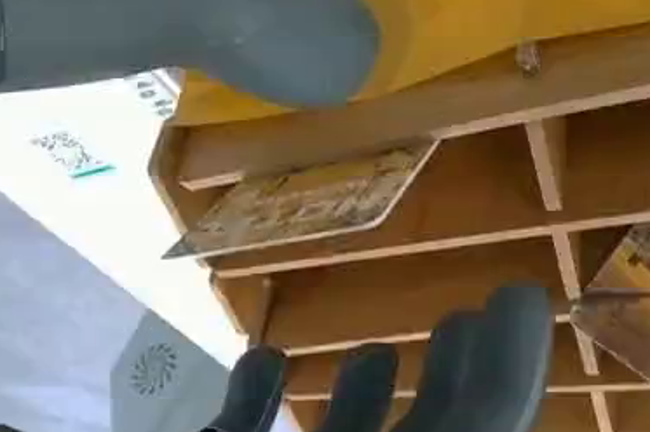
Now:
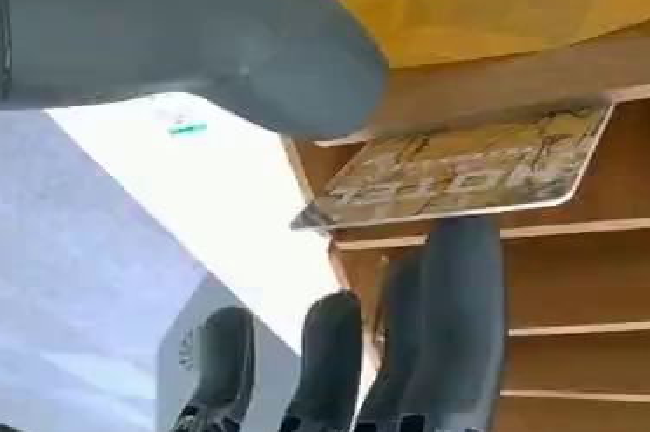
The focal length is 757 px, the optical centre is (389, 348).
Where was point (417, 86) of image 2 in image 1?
[268, 133]
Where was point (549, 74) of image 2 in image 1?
[371, 120]
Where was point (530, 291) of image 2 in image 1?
[389, 304]
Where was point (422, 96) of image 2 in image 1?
[271, 142]
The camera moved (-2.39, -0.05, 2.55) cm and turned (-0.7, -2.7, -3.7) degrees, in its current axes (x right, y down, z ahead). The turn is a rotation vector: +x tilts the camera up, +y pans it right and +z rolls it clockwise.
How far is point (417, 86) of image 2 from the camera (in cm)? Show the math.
Same point in image 1: (268, 133)
Lens distortion: small
Corrected for the turn = (268, 133) rotated by (0.7, 2.7, 3.7) degrees = (318, 118)
Shift in x = 318 - 417 = -99 px
Pixels from centre = 318 - 389 = -71 px
Depth = (focal length · move right - pixels from centre · move ahead) / shift = (757 · (-2.39) - (-71) · 2.55) / (-99) = (-1809.23 - (-181.05)) / (-99) = -1628.18 / (-99) = 16.4 cm
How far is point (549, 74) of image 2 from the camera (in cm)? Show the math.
Same point in image 1: (371, 120)
Lens distortion: small
Corrected for the turn = (371, 120) rotated by (0.7, 2.7, 3.7) degrees = (422, 110)
Shift in x = 422 - 549 = -127 px
Pixels from centre = 422 - 389 = 33 px
Depth = (focal length · move right - pixels from centre · move ahead) / shift = (757 · (-2.39) - 33 · 2.55) / (-127) = (-1809.23 - 84.15) / (-127) = -1893.38 / (-127) = 14.9 cm
